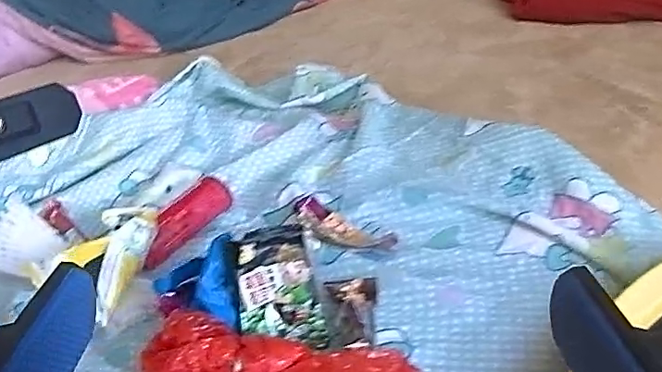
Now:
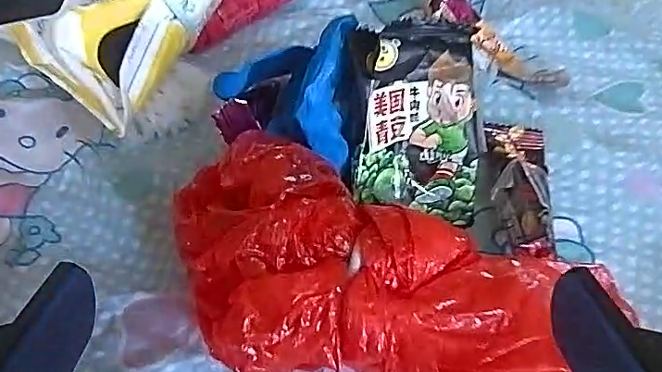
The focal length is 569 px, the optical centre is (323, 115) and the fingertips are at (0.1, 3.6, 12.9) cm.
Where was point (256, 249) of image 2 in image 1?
[182, 366]
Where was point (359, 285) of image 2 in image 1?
out of view
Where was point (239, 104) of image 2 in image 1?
[169, 295]
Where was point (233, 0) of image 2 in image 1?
[166, 231]
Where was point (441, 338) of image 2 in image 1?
out of view
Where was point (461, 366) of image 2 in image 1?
out of view
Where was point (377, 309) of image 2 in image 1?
out of view
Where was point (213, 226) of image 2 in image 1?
[159, 361]
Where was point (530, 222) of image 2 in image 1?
[357, 334]
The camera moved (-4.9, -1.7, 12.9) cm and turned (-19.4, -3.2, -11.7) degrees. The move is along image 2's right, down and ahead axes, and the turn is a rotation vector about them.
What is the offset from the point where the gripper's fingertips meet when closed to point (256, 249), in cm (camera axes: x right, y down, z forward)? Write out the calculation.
Match in image 1: (182, 366)
Lens distortion: too large to triangulate
Depth ≈ 14.4 cm
Right of the camera = (x − centre x) × depth / focal length = (256 − 323) × 14.4 / 569 = -1.7 cm
Down from the camera = (y − centre y) × depth / focal length = (249 − 115) × 14.4 / 569 = 3.4 cm
Offset = (right, down, depth) − fingertips = (-1.7, 3.4, 14.4) − (0.1, 3.6, 12.9) = (-1.8, -0.2, 1.5) cm
Would the fingertips close on that exact spot? maybe
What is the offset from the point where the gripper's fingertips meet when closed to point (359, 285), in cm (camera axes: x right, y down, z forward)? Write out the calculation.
Match in image 1: out of view, so can't triangulate
Depth ≈ 14.0 cm
Right of the camera = (x − centre x) × depth / focal length = (359 − 323) × 14.0 / 569 = 0.9 cm
Down from the camera = (y − centre y) × depth / focal length = (285 − 115) × 14.0 / 569 = 4.2 cm
Offset = (right, down, depth) − fingertips = (0.9, 4.2, 14.0) − (0.1, 3.6, 12.9) = (0.8, 0.6, 1.1) cm
Would the fingertips close on that exact spot? maybe
